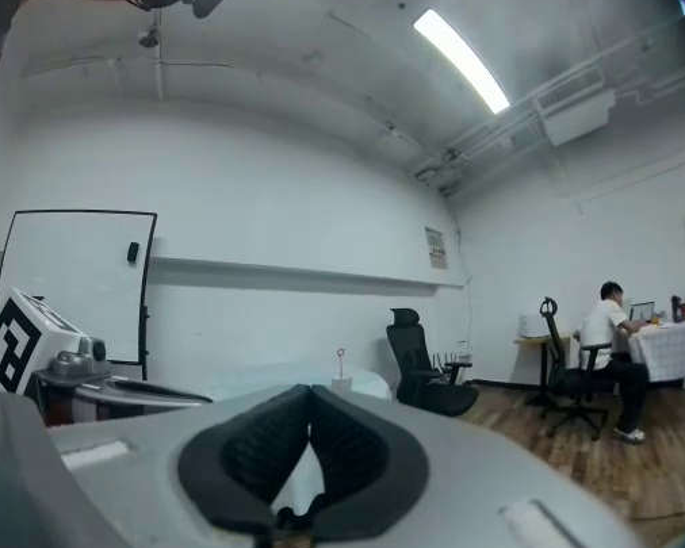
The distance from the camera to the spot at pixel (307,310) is 1.676 m.
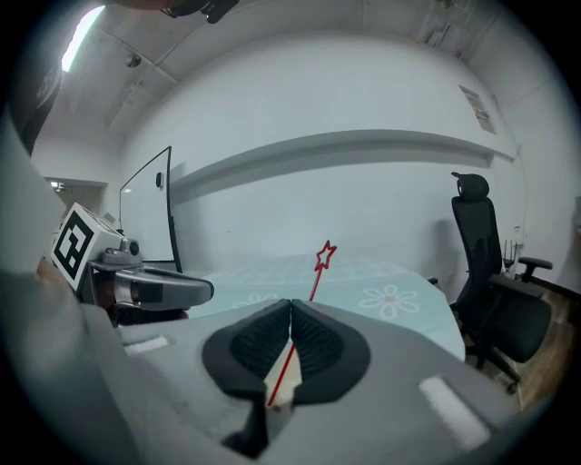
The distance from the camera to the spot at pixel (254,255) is 1.012 m.
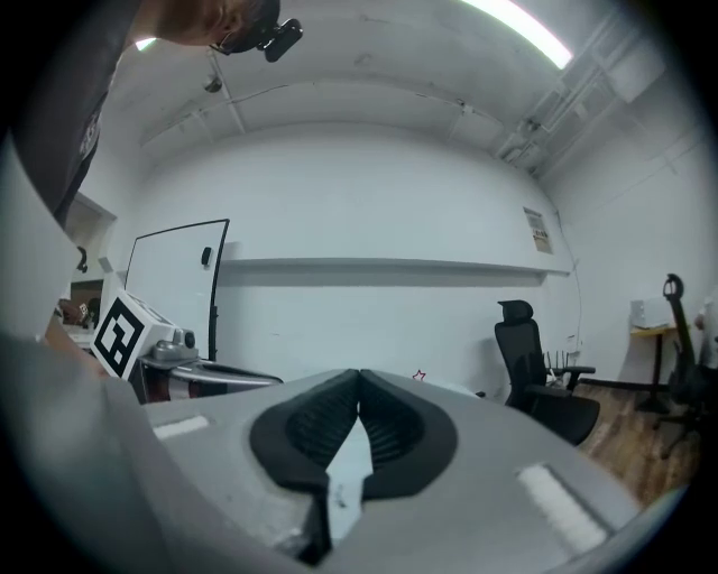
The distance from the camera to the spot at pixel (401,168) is 1.303 m.
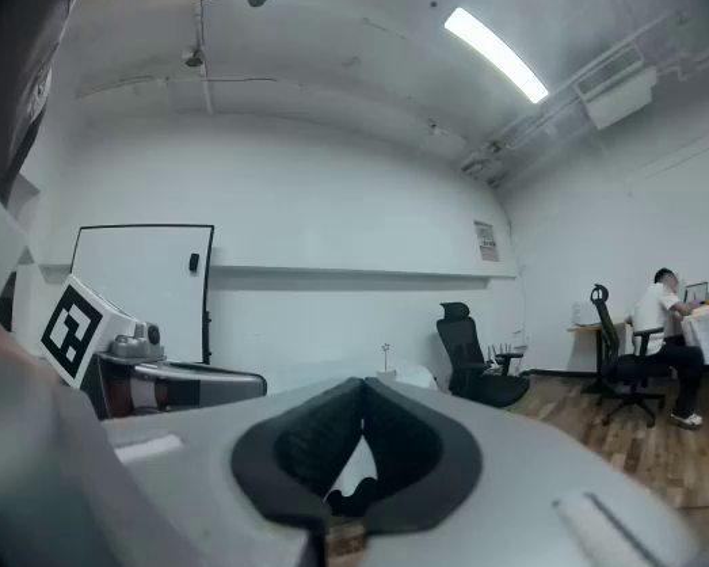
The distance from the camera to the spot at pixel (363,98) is 1.557 m.
